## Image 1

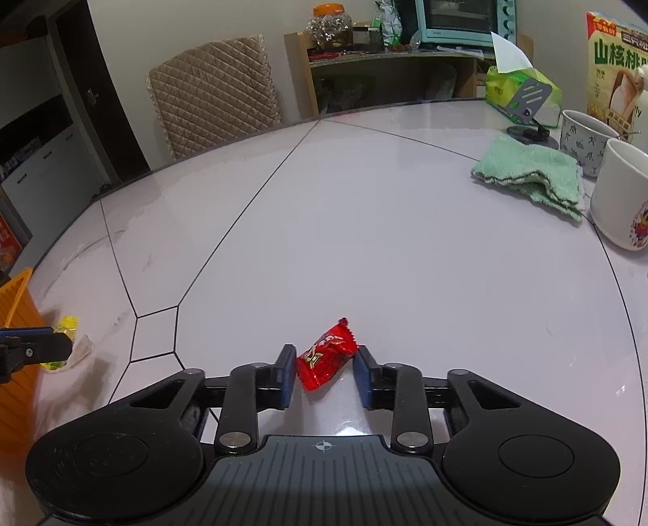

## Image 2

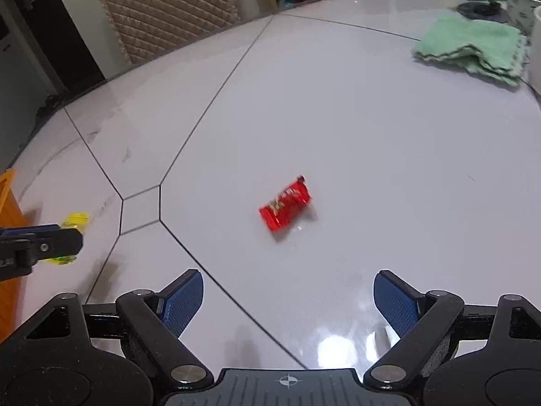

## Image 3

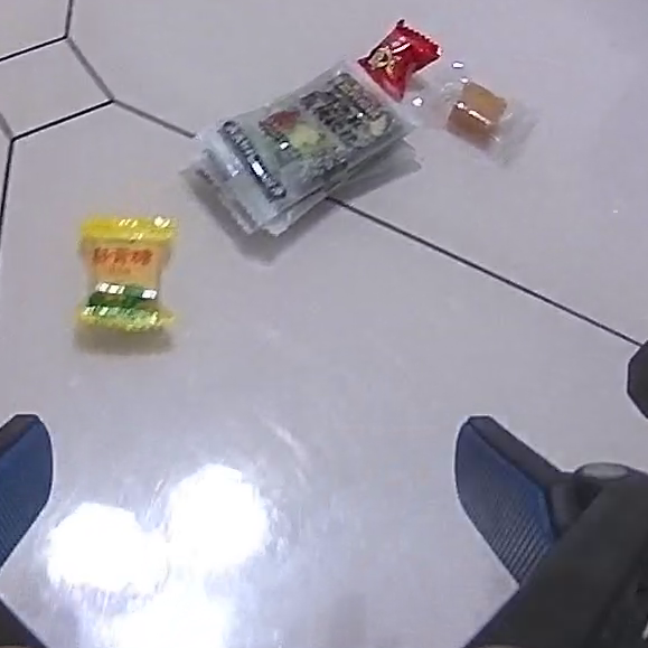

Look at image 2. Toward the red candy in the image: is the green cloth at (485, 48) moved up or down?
down
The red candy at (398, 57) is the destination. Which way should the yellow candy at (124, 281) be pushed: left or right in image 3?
right
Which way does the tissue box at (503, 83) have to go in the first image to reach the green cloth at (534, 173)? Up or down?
down
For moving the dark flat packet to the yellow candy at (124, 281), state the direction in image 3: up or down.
down
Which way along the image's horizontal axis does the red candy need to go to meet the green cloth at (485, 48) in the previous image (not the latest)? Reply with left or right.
right
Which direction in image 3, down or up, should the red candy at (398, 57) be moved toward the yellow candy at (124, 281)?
down
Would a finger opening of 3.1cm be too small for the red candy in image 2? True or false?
False.
